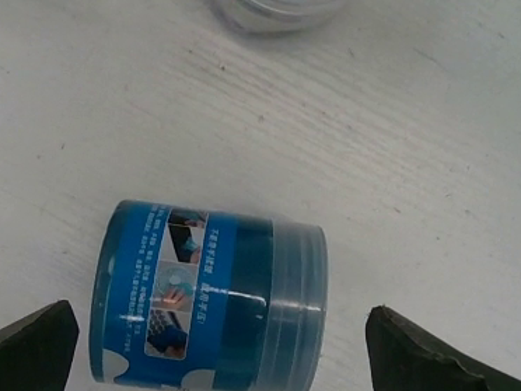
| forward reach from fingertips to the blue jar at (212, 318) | 0.007 metres |
